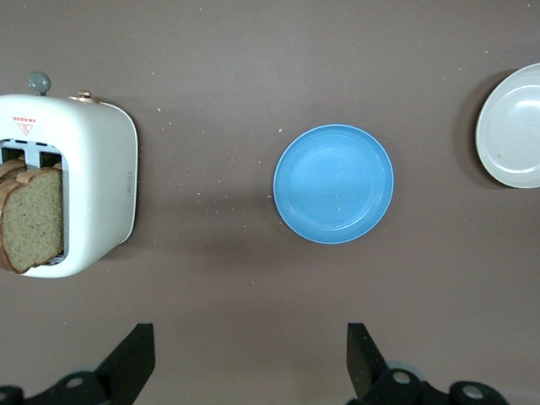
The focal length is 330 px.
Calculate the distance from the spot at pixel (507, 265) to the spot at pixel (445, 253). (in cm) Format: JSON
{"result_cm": 12.4}
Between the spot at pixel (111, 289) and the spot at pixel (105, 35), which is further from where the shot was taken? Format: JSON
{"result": "spot at pixel (111, 289)"}
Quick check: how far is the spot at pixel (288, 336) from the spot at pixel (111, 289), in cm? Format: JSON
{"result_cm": 33.8}
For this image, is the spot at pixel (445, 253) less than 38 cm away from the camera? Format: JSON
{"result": false}
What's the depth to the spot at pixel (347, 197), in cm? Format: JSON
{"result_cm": 55.7}
